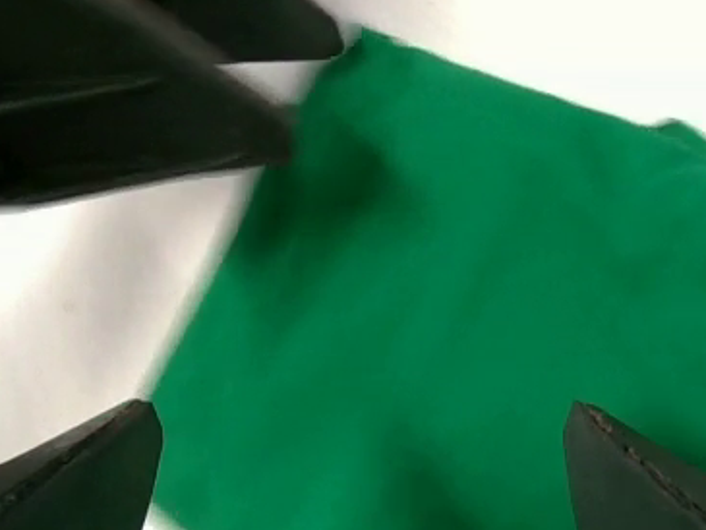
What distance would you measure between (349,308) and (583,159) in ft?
0.28

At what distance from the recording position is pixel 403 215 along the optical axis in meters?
0.23

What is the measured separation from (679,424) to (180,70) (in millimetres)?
142

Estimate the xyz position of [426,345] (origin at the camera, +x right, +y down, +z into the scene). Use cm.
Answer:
(2.1, 2.3, 21.8)

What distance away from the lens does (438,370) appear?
21.4cm

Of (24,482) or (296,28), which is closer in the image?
(24,482)

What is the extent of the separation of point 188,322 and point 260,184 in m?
0.06

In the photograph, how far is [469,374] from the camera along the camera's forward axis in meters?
0.21

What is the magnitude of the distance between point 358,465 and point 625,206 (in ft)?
0.35

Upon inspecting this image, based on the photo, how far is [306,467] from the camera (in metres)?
0.24

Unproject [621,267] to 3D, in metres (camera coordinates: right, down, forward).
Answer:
(0.066, 0.001, 0.184)

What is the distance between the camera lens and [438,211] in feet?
0.74

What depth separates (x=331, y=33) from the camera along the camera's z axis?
27.0cm

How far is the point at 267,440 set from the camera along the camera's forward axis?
0.26 meters

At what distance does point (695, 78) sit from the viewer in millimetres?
212

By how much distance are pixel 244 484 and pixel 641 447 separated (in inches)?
6.85

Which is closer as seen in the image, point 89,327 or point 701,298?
point 701,298

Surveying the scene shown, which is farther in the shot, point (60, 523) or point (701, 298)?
point (701, 298)

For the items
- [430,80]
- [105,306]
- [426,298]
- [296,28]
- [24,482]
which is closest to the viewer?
[24,482]

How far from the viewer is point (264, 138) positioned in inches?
7.56

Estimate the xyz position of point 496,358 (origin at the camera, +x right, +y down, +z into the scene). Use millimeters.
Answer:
(39, 26, 203)

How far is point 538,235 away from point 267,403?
0.366 feet

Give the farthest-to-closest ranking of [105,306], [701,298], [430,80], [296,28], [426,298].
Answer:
[105,306] → [296,28] → [430,80] → [426,298] → [701,298]
